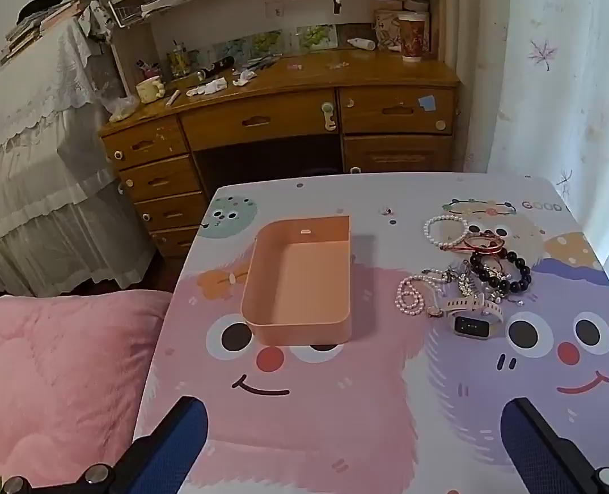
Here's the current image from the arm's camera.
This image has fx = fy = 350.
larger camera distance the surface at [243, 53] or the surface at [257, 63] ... the surface at [243, 53]
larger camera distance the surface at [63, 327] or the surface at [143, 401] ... the surface at [63, 327]
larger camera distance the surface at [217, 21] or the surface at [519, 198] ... the surface at [217, 21]
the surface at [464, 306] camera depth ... 39.8 centimeters
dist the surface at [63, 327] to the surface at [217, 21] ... 128.0 centimeters
